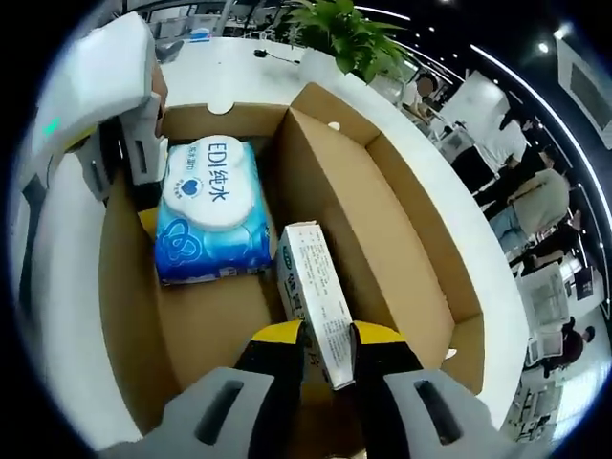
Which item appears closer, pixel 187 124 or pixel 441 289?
pixel 187 124

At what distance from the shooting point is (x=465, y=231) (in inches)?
16.90

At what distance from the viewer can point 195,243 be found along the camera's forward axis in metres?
0.122

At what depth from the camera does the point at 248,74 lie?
17.03 inches

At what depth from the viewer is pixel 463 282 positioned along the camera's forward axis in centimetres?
19.2

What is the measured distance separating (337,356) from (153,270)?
0.544 ft

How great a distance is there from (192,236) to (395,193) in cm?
24.4

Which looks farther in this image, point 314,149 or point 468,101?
point 468,101

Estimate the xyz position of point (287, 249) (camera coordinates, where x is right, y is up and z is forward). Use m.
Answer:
(-0.022, -0.011, 0.141)

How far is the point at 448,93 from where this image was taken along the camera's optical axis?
3541 millimetres

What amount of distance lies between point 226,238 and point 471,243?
0.547 meters

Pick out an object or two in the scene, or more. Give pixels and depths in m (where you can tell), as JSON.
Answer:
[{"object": "potted plant", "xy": [344, 38]}, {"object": "wipes pack", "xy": [210, 206], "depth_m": 0.130}, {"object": "carton", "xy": [311, 292], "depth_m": 0.119}]

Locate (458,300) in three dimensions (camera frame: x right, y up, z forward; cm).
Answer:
(16.9, -8.2, 19.3)

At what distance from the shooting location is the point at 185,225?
0.123m

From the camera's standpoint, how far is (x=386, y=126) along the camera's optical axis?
56.7cm

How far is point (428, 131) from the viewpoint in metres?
2.067

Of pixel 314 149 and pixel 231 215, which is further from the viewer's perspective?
pixel 314 149

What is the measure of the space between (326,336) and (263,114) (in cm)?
21.2
